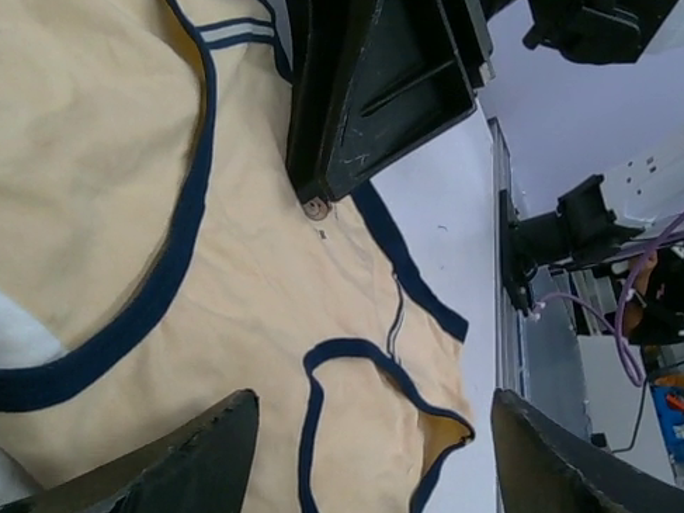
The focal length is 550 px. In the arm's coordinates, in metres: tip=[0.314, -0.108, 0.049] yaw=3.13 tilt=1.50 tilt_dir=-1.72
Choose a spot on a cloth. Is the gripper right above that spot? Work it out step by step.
Cloth: pixel (131, 224)
Where the gripper would land: (241, 430)
Error right in the image ≈ -0.054 m
Error up in the image ≈ 0.039 m
Image right, in the arm's axes = (cos(yaw), sin(yaw)) = (cos(3.13), sin(3.13)) = (-1.000, 0.012)
Image up, in the arm's axes = (-sin(yaw), cos(yaw)) = (-0.012, -1.000)
Move = error right × image right + error up × image up = -0.054 × (-1.000, 0.012) + 0.039 × (-0.012, -1.000) = (0.054, -0.040) m
Target = tip + move = (0.314, -0.108) + (0.054, -0.040) = (0.368, -0.148) m
Distance to move = √(0.054² + (-0.040)²) = 0.067 m
Lined up (within 0.02 m)? 0.067 ≥ 0.02, so no
